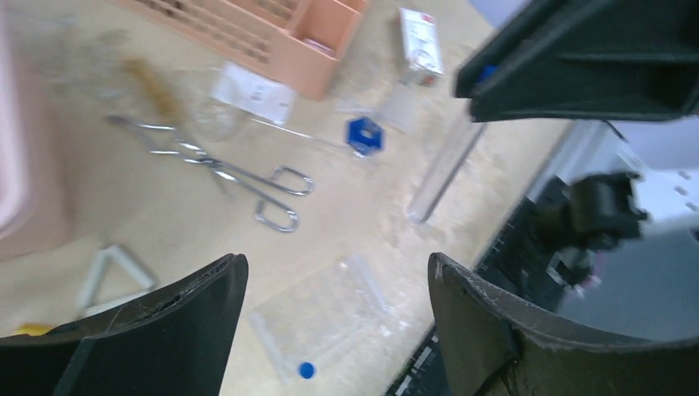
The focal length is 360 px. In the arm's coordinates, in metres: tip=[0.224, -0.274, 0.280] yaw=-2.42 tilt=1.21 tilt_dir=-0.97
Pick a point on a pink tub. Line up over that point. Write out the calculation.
Pink tub: at (21, 153)
Spot straight below the gripper: (274, 306)
Offset right in the image ≈ -0.185 m
Offset up in the image ≈ 0.082 m
Image right, in the arm's axes = (cos(yaw), sin(yaw)) = (cos(-2.42), sin(-2.42)) = (-0.751, -0.661)
Image up, in the arm's axes = (-sin(yaw), cos(yaw)) = (0.661, -0.751)
Move = offset right × image right + offset up × image up = -0.185 × (-0.751, -0.661) + 0.082 × (0.661, -0.751) = (0.193, 0.061) m
New position = tip + move = (0.224, -0.274) + (0.193, 0.061) = (0.417, -0.213) m
Length of the move = √(0.193² + 0.061²) = 0.202 m
Lined up already (within 0.02 m)? 0.202 ≥ 0.02, so no
